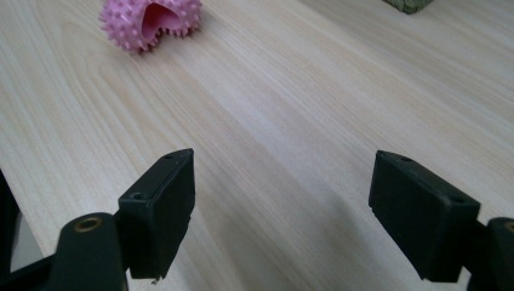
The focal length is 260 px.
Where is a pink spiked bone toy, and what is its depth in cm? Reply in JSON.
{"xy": [136, 20], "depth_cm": 14.2}
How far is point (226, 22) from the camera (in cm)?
17.4
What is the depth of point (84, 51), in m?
0.167
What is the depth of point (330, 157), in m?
0.131
